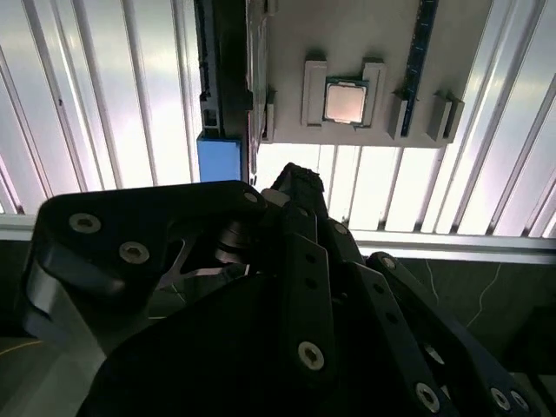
> How far off is point (525, 213) from whoever took this picture?
A) 30.0 inches
B) 14.2 inches
B) 14.2 inches
> Find the depth of point (34, 140).
A) 13.2 inches
B) 27.9 inches
C) 58.7 inches
A) 13.2 inches
> Would you say point (485, 235) or point (178, 241) is farther from the camera?
A) point (485, 235)
B) point (178, 241)
A) point (485, 235)
> Between point (511, 175) and point (428, 85), which is further from where the shot was taken?
A) point (428, 85)
B) point (511, 175)
B) point (511, 175)
> Is distance camera to point (394, 289) smaller than 3.2 inches?
A) No
B) Yes
A) No
